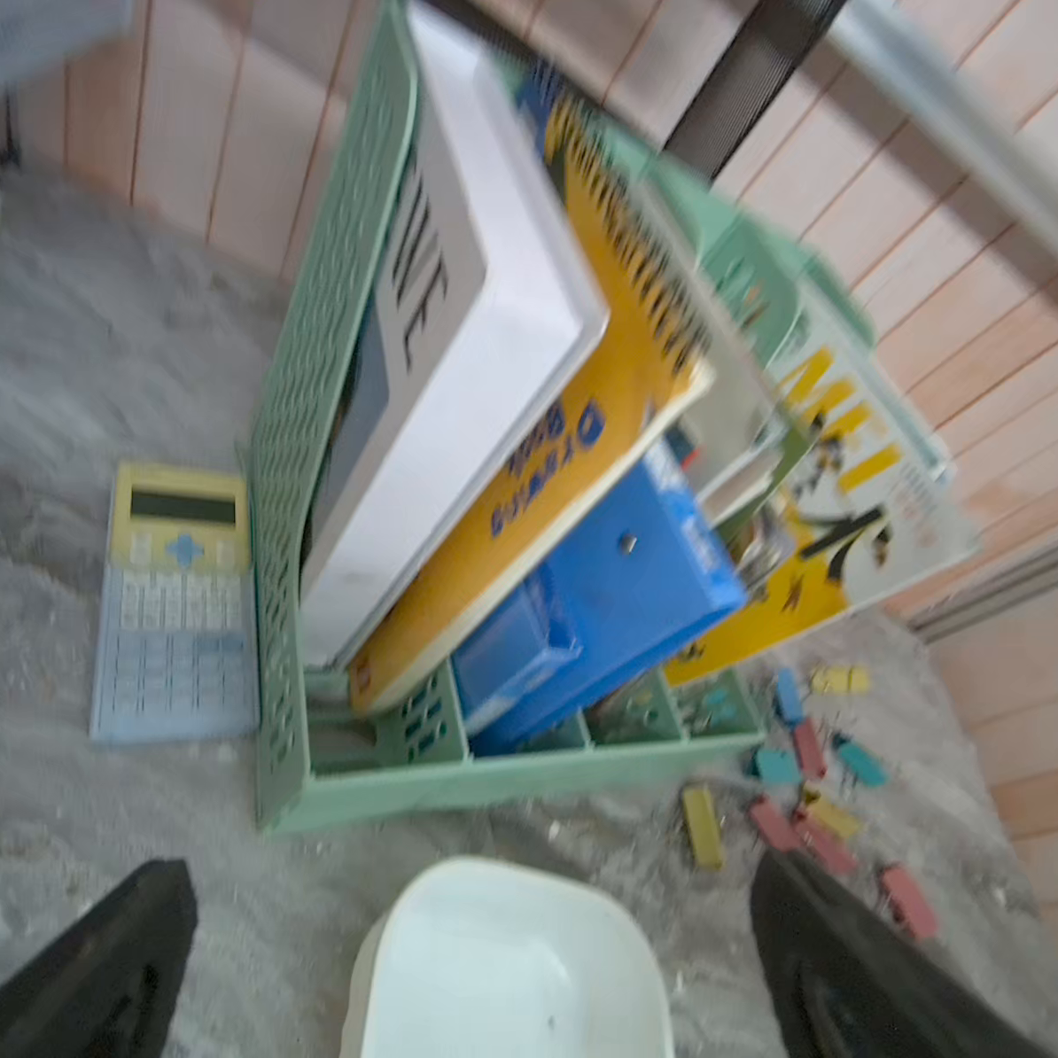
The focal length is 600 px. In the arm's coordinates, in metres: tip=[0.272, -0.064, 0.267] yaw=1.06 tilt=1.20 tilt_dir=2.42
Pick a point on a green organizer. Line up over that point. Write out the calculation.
Green organizer: at (307, 775)
Going straight down, the gripper lands at: (209, 990)
Offset right in the picture ≈ 0.009 m
Offset up in the picture ≈ 0.067 m
Picture right, in the arm's axes = (cos(yaw), sin(yaw)) = (cos(1.06), sin(1.06)) = (0.489, 0.872)
Picture up, in the arm's axes = (-sin(yaw), cos(yaw)) = (-0.872, 0.489)
Move = offset right · picture right + offset up · picture up = 0.009 · (0.489, 0.872) + 0.067 · (-0.872, 0.489) = (-0.054, 0.041) m
Target = tip + move = (0.272, -0.064) + (-0.054, 0.041) = (0.218, -0.023) m
Length of the move = √((-0.054)² + 0.041²) = 0.068 m
Lined up before moving (within 0.02 m)? 0.068 ≥ 0.02, so no
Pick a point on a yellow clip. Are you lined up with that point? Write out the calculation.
Yellow clip: at (696, 797)
Going straight down, the gripper lands at: (209, 990)
Offset right in the picture ≈ 0.332 m
Offset up in the picture ≈ 0.125 m
Picture right, in the arm's axes = (cos(yaw), sin(yaw)) = (cos(1.06), sin(1.06)) = (0.489, 0.872)
Picture up, in the arm's axes = (-sin(yaw), cos(yaw)) = (-0.872, 0.489)
Move = offset right · picture right + offset up · picture up = 0.332 · (0.489, 0.872) + 0.125 · (-0.872, 0.489) = (0.053, 0.351) m
Target = tip + move = (0.272, -0.064) + (0.053, 0.351) = (0.325, 0.287) m
Length of the move = √(0.053² + 0.351²) = 0.355 m
Lined up (within 0.02 m)? 0.355 ≥ 0.02, so no
